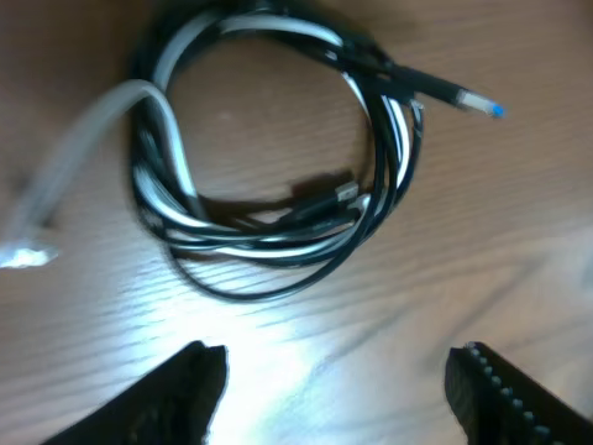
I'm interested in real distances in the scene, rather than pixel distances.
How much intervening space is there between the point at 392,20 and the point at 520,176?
0.407 ft

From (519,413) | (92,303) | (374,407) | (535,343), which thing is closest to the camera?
(519,413)

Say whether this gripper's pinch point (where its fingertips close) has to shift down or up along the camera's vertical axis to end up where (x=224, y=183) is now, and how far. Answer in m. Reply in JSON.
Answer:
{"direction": "up", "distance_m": 0.052}

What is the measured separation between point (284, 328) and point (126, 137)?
120 millimetres

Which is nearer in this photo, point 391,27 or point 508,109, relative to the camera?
point 391,27

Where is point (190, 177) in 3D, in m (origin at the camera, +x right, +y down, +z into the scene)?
(-0.047, -0.020, 0.186)

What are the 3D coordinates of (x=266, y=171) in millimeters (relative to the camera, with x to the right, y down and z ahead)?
(-14, -24, 195)

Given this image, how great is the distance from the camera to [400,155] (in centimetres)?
19.2

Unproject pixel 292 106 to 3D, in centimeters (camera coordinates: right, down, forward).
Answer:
(-0.2, -5.4, 19.1)

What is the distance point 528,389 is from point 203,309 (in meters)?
0.162

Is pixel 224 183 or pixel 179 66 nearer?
pixel 179 66

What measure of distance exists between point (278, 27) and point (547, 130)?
0.583 ft

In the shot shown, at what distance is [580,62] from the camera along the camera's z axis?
0.751 feet

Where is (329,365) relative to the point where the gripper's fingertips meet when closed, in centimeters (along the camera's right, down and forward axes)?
(1.0, 4.8, 13.5)

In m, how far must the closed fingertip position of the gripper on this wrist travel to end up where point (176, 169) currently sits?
0.113

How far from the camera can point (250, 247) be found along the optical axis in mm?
189

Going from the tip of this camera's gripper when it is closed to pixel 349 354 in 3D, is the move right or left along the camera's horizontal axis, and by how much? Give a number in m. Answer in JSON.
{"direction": "right", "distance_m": 0.022}

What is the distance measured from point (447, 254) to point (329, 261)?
0.260 feet

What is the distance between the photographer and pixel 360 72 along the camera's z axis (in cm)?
17.7

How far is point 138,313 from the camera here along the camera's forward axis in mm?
194

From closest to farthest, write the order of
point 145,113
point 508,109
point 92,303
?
point 145,113
point 92,303
point 508,109

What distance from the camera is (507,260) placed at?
0.249 metres

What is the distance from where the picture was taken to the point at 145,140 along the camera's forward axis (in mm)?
166

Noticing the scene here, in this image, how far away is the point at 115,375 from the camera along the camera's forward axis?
198 millimetres

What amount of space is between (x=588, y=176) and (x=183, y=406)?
0.940 ft

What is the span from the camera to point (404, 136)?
18.9 centimetres

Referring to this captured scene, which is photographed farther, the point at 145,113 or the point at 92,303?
the point at 92,303
